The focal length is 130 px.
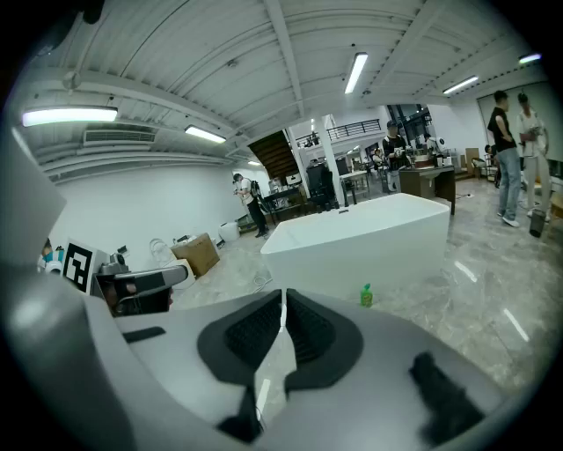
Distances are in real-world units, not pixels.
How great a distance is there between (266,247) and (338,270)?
1.892 ft

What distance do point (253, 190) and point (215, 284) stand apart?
221.4cm

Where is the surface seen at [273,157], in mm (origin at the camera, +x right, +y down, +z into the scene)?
(-398, -2589, 4704)

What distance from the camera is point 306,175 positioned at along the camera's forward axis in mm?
4148

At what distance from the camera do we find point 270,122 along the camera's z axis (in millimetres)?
3314

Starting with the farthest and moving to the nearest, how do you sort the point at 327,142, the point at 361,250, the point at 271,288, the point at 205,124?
the point at 327,142, the point at 205,124, the point at 271,288, the point at 361,250

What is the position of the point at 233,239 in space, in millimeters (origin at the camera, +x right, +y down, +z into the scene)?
(-1483, 399, 3794)

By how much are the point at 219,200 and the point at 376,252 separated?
14.489 ft

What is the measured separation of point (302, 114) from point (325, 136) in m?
0.884

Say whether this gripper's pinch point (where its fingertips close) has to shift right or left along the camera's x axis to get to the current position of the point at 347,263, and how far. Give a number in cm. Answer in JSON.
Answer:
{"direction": "right", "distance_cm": 44.6}

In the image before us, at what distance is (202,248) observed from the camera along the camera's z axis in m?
2.335

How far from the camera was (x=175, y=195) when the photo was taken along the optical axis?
2.677 metres

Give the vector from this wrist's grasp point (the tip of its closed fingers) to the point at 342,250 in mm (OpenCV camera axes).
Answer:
(388, 108, 707)

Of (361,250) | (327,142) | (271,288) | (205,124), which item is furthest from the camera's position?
(327,142)

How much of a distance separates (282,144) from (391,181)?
12.134 ft

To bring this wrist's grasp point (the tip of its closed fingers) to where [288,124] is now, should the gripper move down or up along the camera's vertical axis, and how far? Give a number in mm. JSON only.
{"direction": "up", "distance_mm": 3024}

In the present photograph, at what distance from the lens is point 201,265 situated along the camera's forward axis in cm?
222.4

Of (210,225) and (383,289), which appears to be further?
(210,225)

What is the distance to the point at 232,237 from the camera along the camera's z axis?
12.388ft

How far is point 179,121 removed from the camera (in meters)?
1.786

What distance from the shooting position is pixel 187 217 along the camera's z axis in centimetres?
292.4

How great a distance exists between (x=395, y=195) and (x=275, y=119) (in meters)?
3.665

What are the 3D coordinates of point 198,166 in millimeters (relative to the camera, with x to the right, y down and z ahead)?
(-2571, -1773, 3429)

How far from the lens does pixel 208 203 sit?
144.61 inches

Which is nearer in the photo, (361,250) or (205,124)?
(361,250)

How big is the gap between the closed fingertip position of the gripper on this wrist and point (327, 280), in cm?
95.8

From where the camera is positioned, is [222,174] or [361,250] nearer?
[361,250]
